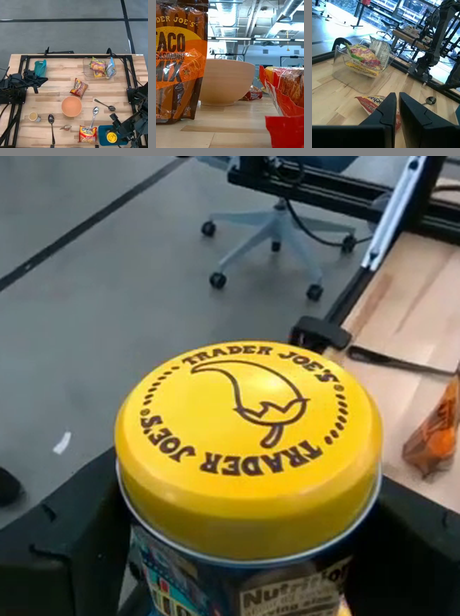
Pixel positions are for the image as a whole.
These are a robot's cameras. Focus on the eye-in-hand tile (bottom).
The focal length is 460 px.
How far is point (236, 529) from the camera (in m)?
0.068
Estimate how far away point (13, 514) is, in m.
1.252
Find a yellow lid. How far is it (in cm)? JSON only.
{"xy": [248, 428], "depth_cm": 7.6}
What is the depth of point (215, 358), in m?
0.093
